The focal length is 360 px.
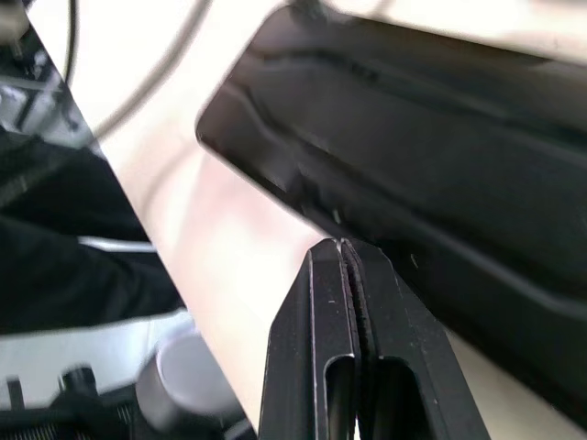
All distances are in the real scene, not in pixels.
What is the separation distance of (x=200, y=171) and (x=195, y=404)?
0.741 feet

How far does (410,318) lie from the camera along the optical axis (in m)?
0.064

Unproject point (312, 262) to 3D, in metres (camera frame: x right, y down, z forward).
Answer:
(0.004, 0.009, 0.077)

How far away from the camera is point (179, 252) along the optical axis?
0.637 feet

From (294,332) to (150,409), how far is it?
0.321m

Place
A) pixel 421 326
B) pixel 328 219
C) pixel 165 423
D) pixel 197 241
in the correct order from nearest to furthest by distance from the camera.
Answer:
1. pixel 421 326
2. pixel 328 219
3. pixel 197 241
4. pixel 165 423

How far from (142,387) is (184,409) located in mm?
46

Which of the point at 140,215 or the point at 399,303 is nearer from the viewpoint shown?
the point at 399,303

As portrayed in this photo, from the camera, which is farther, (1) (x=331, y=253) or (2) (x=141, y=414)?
(2) (x=141, y=414)

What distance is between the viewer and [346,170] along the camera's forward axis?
0.349 ft

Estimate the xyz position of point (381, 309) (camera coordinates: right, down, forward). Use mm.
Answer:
(16, 16, 65)

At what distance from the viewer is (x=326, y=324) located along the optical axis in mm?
62

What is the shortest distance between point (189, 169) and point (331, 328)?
0.165m

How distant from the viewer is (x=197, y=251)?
0.186 metres

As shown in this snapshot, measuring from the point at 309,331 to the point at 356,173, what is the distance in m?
0.055

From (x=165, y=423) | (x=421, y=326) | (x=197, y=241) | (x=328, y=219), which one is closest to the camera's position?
(x=421, y=326)

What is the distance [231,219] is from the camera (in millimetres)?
176

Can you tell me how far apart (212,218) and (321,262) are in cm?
11.9

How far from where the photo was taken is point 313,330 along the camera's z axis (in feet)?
0.202

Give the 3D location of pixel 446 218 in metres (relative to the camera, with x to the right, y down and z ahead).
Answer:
(0.038, 0.000, 0.090)

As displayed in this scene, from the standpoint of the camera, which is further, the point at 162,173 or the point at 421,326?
the point at 162,173

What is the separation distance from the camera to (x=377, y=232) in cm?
9.8

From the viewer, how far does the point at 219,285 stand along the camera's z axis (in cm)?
17.1
